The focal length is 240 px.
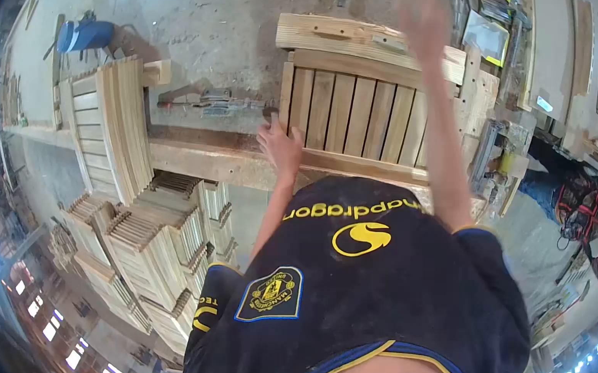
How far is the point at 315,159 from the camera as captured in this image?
24.60 inches

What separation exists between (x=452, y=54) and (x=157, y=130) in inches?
36.78

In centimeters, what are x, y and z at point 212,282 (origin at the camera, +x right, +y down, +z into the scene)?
(-12.5, 13.6, 30.0)

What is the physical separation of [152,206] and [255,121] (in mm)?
760

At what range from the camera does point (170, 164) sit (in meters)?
0.71

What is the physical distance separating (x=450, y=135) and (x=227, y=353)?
40.9cm

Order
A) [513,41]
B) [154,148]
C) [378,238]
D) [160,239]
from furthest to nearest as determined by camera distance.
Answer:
1. [160,239]
2. [154,148]
3. [513,41]
4. [378,238]

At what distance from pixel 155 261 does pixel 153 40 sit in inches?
33.39

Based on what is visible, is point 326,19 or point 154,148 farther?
point 154,148

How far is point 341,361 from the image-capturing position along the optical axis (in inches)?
5.37

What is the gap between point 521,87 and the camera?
411 mm

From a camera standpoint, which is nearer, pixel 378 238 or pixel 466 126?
pixel 378 238

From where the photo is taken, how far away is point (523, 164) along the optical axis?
0.47 metres

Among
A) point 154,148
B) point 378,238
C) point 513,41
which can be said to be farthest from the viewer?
point 154,148

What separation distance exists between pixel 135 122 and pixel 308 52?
0.56 m

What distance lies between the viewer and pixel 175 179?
3.977ft

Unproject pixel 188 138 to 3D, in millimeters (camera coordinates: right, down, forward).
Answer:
(-361, -154, 696)

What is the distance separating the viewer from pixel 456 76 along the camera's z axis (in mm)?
448

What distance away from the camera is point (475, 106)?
1.540 ft

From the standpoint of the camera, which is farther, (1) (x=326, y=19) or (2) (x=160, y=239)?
(2) (x=160, y=239)

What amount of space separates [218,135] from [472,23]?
32.27 inches

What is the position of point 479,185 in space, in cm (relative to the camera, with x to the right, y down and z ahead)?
(51.2, 0.1, 53.1)

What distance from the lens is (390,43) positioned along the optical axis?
1.455ft
